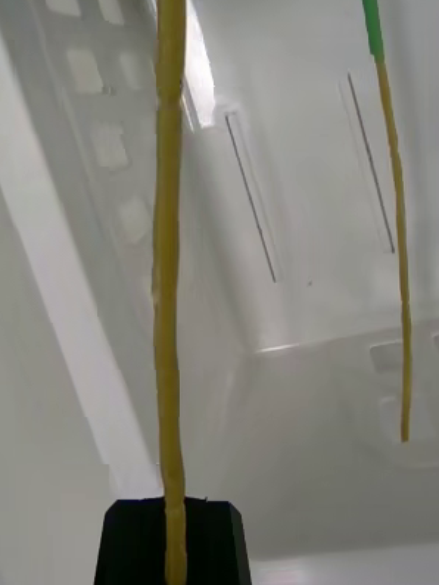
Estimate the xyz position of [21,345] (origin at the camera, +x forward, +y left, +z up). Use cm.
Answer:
(29.9, 10.3, -2.7)

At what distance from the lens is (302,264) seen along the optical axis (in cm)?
25.4

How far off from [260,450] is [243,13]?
167 millimetres

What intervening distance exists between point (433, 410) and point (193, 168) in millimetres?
130

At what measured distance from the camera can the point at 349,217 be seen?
0.244 metres

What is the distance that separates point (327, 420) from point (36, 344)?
15.6cm

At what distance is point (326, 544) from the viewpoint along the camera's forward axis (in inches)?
6.68

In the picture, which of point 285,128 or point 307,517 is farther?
point 285,128

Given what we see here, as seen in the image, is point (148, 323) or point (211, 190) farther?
point (211, 190)

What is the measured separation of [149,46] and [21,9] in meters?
0.087

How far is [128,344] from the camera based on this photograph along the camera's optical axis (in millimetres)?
172

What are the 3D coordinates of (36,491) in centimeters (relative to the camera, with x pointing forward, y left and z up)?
(33.0, 10.3, -11.1)

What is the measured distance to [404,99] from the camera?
0.226 m

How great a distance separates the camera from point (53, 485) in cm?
32.6

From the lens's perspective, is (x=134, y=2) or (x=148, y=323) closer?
(x=148, y=323)

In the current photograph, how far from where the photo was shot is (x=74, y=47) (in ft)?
0.566

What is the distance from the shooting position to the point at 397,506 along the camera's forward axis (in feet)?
0.574

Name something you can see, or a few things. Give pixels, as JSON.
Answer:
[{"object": "blue flower", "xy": [170, 199]}]
